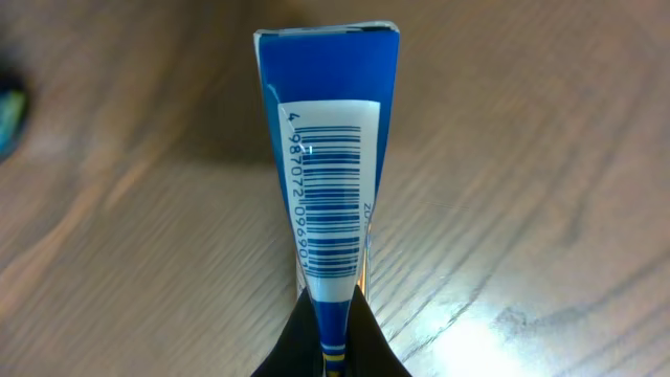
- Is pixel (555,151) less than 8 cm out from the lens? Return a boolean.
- False
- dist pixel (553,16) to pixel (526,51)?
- Around 20 mm
